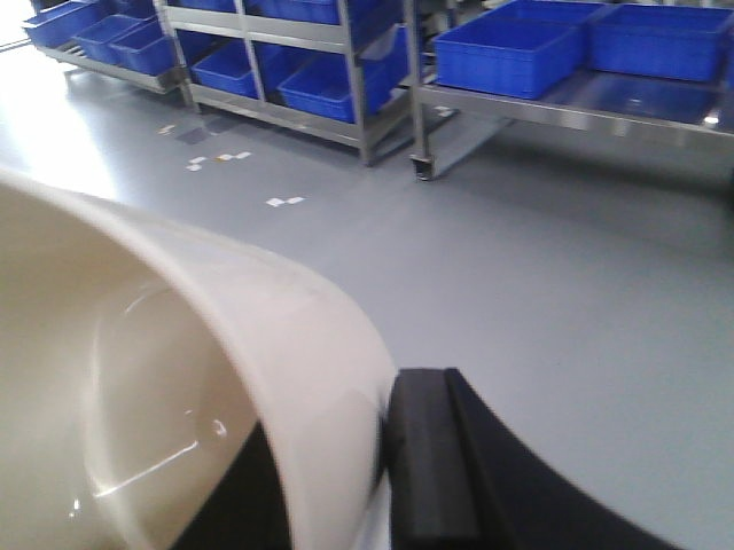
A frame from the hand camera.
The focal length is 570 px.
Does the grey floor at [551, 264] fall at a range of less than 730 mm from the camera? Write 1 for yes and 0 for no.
0
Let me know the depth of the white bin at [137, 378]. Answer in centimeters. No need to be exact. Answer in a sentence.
The white bin at [137, 378] has a depth from the camera of 18 cm.
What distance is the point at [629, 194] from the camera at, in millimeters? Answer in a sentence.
The distance from the camera to the point at [629, 194] is 1991 mm.
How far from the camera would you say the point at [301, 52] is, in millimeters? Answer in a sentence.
In this image, the depth of the point at [301, 52] is roughly 2776 mm.
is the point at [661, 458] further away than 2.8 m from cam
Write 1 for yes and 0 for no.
0
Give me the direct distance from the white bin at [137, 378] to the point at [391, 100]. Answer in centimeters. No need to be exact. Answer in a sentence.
Measured in 3D, the distance from the white bin at [137, 378] to the point at [391, 100] is 241 cm.
